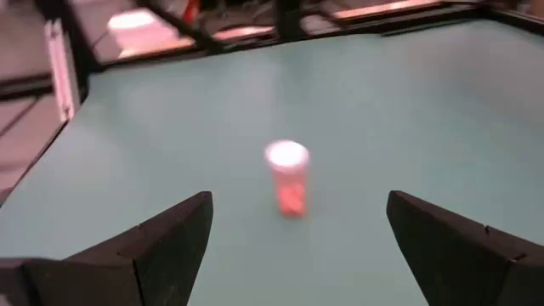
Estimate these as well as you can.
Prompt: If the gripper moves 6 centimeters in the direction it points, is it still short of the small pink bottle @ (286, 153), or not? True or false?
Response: True

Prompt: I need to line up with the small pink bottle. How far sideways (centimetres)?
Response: Probably 0.2 centimeters to the left.

